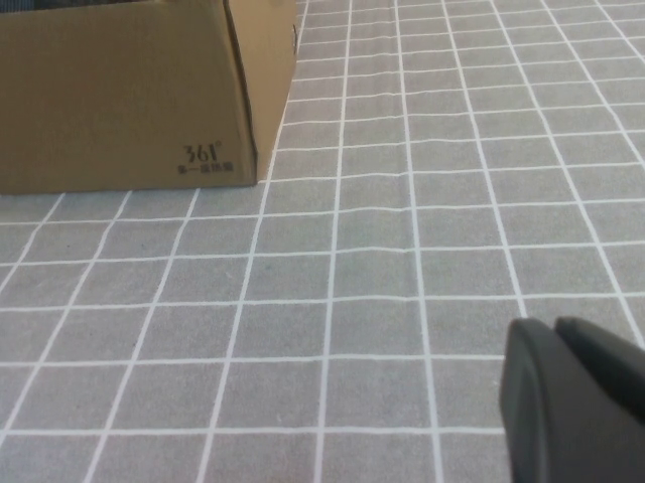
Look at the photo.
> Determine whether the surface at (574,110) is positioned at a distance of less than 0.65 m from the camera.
Yes.
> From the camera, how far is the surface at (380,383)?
0.277 m.
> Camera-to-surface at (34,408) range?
0.287 m.
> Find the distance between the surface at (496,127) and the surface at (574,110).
0.061 m.
